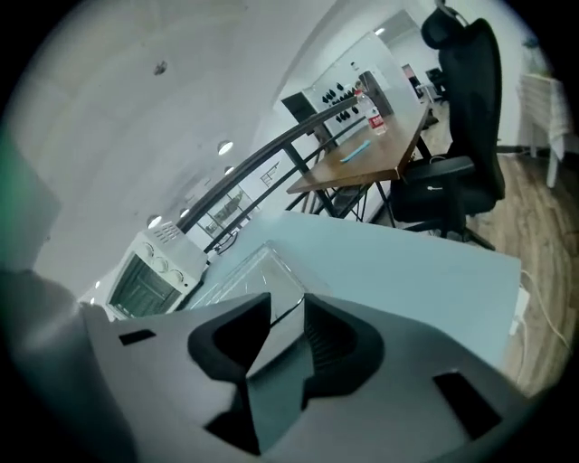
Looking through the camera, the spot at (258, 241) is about 37.2 centimetres away.
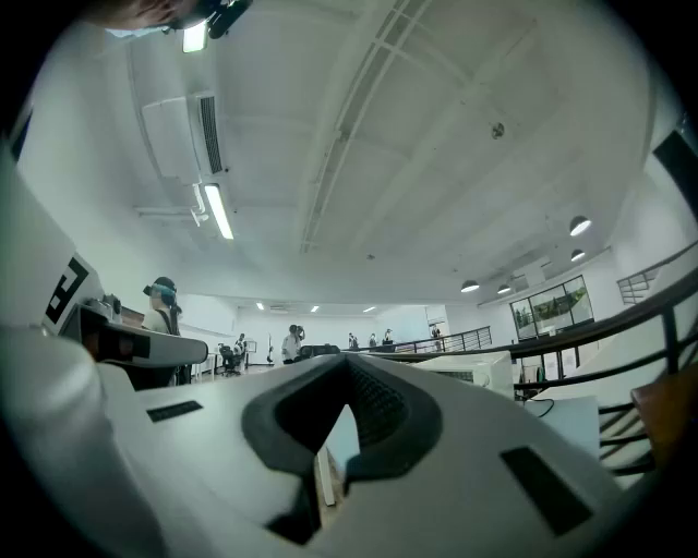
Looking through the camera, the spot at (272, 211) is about 279.7 centimetres away.
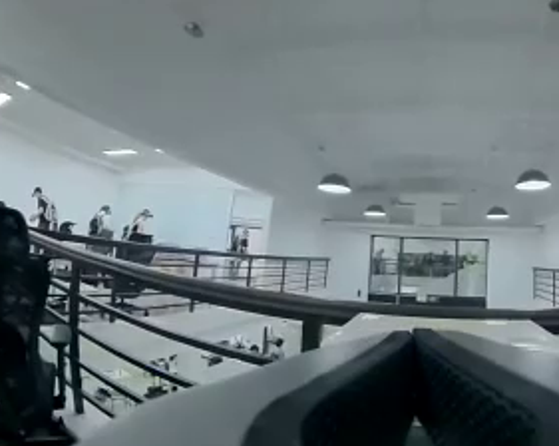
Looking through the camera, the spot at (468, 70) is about 269.8 centimetres away.
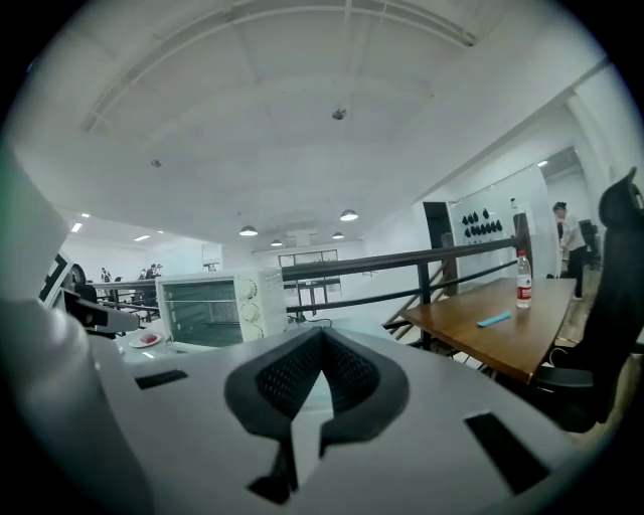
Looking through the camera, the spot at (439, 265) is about 230.0 centimetres away.
